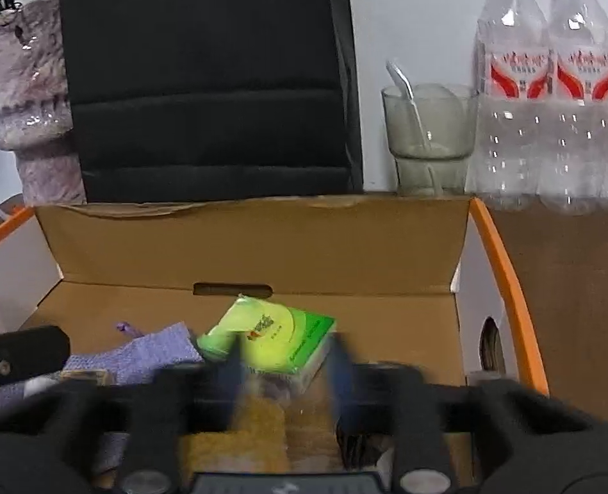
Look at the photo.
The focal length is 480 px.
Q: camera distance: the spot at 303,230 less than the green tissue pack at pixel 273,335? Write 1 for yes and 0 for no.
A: 0
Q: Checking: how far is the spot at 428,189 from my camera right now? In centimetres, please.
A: 40.8
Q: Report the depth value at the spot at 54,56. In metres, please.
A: 0.398
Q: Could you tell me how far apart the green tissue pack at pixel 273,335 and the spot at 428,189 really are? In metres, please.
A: 0.221
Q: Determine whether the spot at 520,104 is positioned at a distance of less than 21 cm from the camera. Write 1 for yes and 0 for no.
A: 0
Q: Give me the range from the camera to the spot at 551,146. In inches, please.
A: 14.7
